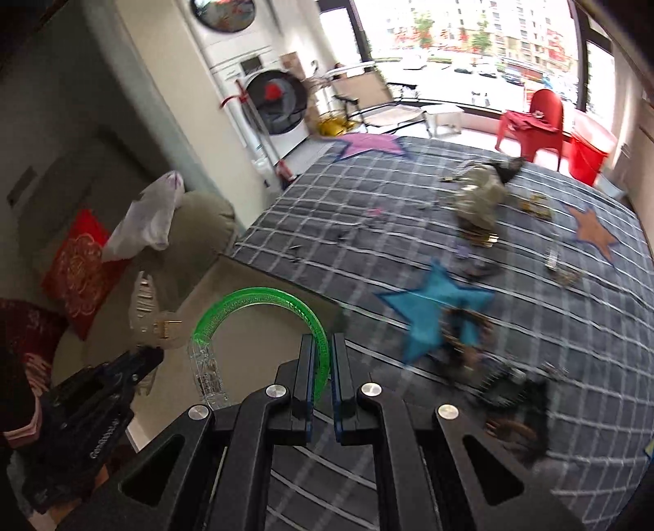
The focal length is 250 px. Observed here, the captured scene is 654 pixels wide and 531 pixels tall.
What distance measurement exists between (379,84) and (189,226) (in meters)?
1.537

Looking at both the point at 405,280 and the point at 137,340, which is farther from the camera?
the point at 405,280

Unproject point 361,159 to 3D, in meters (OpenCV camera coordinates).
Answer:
(0.083, -0.237, 0.454)

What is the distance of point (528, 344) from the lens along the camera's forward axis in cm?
18.7

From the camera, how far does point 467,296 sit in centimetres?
23.9

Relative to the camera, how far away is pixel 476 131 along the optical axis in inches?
54.56

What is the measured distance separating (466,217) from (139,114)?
3.251ft

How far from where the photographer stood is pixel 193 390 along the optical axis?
0.849 feet

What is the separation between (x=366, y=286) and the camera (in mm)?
286

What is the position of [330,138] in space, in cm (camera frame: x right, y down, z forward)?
(8.4, -113.0, 179.1)

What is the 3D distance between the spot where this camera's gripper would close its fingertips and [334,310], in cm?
11.5

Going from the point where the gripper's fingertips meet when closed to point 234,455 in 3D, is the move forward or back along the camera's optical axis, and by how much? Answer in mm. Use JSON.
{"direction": "back", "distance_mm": 83}

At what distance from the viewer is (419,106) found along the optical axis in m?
1.263

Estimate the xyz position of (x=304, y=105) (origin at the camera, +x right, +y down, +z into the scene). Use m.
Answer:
(-0.110, -1.244, 1.494)

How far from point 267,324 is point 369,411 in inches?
9.03

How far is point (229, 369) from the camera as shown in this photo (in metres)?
0.266

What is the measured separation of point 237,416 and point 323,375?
58mm

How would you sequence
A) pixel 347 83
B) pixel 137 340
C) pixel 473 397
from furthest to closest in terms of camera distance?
pixel 347 83 > pixel 473 397 > pixel 137 340

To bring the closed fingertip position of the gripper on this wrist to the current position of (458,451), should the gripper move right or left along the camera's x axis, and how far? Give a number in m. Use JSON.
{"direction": "right", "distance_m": 0.034}

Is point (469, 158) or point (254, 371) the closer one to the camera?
point (254, 371)

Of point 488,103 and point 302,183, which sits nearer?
point 302,183

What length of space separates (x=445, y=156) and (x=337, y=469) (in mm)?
518

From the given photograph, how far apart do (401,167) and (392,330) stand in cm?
30.9

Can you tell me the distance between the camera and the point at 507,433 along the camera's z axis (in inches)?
5.80

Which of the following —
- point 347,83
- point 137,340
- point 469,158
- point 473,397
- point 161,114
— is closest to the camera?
point 137,340

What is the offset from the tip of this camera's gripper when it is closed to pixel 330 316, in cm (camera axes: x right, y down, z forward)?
(0.9, 0.0, 11.6)

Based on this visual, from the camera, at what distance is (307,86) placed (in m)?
1.395
